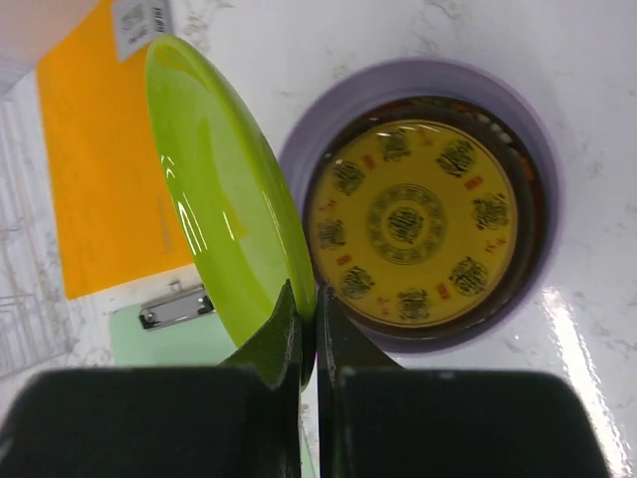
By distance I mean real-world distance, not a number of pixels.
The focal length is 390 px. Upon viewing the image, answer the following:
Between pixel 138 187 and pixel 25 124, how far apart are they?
262 mm

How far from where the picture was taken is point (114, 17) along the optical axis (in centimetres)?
40.7

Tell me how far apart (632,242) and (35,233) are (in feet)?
2.042

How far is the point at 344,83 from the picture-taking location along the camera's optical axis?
27.5 cm

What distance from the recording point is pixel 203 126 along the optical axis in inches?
7.08

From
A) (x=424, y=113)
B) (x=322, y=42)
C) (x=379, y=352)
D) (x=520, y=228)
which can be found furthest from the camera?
(x=322, y=42)

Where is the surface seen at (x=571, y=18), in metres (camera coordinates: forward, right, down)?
(0.236, 0.156, -0.136)

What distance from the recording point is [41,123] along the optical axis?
1.647ft

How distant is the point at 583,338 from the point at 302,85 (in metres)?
0.271

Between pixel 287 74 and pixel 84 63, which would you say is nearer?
pixel 287 74

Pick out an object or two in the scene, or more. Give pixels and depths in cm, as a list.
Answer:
- yellow plate (408, 224): 26.4 cm
- lilac plate (537, 149): 22.3 cm

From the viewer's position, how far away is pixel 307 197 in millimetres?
290

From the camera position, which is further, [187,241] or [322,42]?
[322,42]

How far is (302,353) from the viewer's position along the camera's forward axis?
9.0cm

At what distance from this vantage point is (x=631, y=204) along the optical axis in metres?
0.222

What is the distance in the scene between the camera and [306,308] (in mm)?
114

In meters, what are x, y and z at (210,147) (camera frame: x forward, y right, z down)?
(0.187, -0.051, -0.044)

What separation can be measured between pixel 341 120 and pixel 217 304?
16.1 cm
